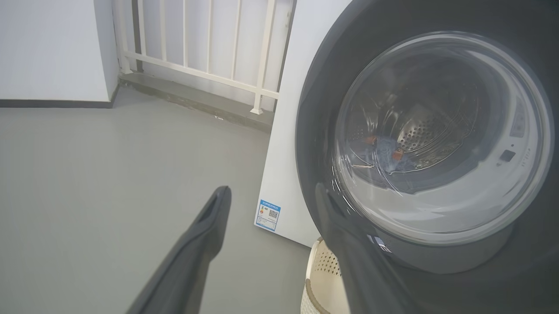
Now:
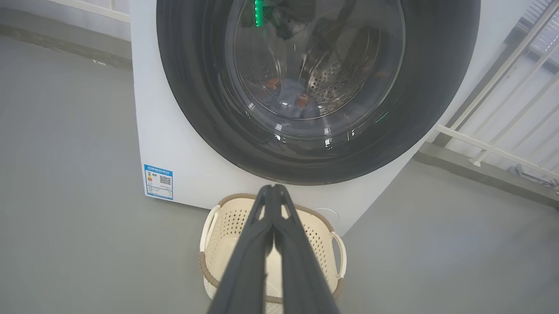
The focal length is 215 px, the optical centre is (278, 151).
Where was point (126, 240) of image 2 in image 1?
[240, 261]
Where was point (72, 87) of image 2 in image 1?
[200, 135]
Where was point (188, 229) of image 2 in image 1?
[287, 261]
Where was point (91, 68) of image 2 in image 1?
[211, 121]
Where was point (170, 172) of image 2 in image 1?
[278, 208]
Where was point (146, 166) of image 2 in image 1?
[261, 201]
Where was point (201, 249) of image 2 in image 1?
[307, 277]
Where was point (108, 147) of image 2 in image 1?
[226, 183]
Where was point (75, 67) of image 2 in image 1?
[201, 121]
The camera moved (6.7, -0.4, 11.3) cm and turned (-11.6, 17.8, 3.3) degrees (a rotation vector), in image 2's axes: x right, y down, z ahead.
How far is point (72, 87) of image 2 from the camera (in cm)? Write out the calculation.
In image 1: (200, 135)
Lens distortion: too large to triangulate
Estimated depth ≈ 82.2 cm
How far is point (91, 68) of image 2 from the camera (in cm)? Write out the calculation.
In image 1: (211, 121)
Lens distortion: too large to triangulate
Estimated depth ≈ 96.0 cm
